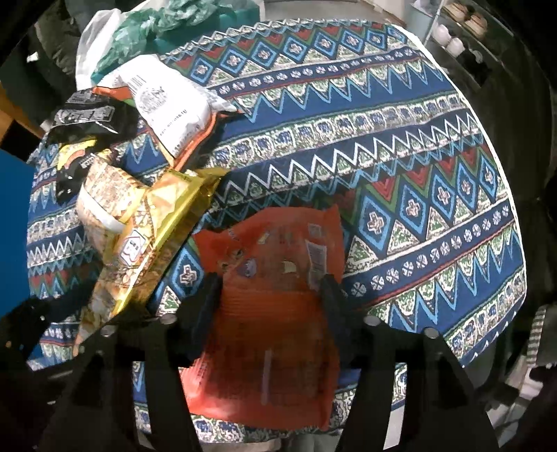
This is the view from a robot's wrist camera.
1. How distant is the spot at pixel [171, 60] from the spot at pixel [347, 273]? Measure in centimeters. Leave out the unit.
28.7
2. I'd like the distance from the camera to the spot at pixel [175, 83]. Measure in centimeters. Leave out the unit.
12.7
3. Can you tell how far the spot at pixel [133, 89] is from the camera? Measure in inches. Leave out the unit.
4.8
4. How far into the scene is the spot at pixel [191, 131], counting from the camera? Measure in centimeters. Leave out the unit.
13.9
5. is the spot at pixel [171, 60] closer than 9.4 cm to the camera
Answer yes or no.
no
